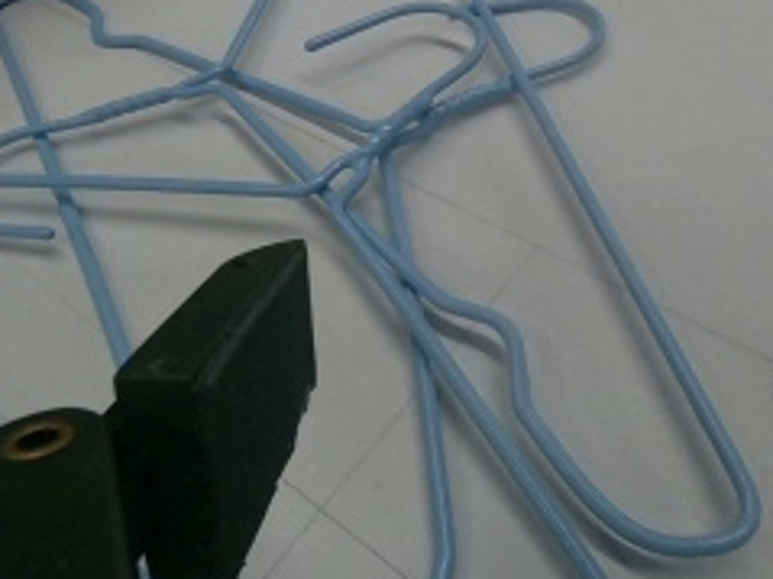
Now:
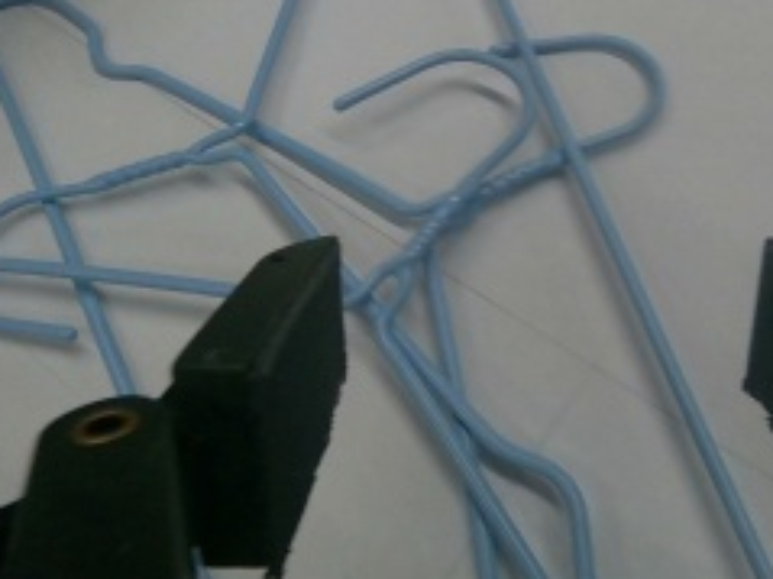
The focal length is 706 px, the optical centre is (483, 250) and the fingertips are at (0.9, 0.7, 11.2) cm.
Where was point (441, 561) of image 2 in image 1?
[385, 413]
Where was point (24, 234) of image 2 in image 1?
[14, 164]
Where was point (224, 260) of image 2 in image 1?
[199, 173]
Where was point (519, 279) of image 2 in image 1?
[469, 180]
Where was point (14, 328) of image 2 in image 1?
out of view
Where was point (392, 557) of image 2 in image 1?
[339, 406]
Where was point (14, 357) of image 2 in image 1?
out of view
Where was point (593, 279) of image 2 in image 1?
[539, 177]
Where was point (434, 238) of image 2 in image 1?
[390, 143]
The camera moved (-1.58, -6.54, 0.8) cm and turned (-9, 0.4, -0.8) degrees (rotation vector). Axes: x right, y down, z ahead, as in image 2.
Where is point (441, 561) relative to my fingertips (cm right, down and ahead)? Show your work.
Same point in image 1: (385, 413)
Lens distortion: small
Corrected for the turn = (385, 413) rotated by (9, -0.4, 0.8) degrees = (381, 298)
Shift in y = 298 - 561 = -263 px
Pixels from centre = 298 - 250 = 48 px
Depth = (focal length · move down - pixels from centre · move ahead) / shift = (706 · (-6.54) - 48 · 0.8) / (-263) = (-4617.24 - 38.4) / (-263) = -4655.64 / (-263) = 17.7 cm
Right of the camera = (x - centre x) · depth / focal length = (441 - 483) · 17.7 / 706 = -1.1 cm
Down from the camera = (y - centre y) · depth / focal length = (561 - 250) · 17.7 / 706 = 7.8 cm
From the fingertips = (right, down, depth) - fingertips = (-1.1, 7.8, 17.7) - (0.9, 0.7, 11.2) = (-2.0, 7.1, 6.5) cm
Between the fingers? no
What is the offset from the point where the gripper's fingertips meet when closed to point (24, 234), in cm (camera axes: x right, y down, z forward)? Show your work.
Same point in image 1: (14, 164)
Lens distortion: small
Corrected for the turn = (14, 164) rotated by (9, -0.4, 0.8) degrees = (-7, 41)
Shift in y = 41 - 234 = -193 px
Pixels from centre = 41 - 250 = -209 px
Depth = (focal length · move down - pixels from centre · move ahead) / shift = (706 · (-6.54) - (-209) · 0.8) / (-193) = (-4617.24 - (-167.2)) / (-193) = -4450.04 / (-193) = 23.1 cm
Right of the camera ≈ -15.2 cm
Down from the camera ≈ -0.5 cm
From the fingertips = (right, down, depth) - fingertips = (-15.2, -0.5, 23.1) - (0.9, 0.7, 11.2) = (-16.1, -1.2, 11.9) cm
Between the fingers? no
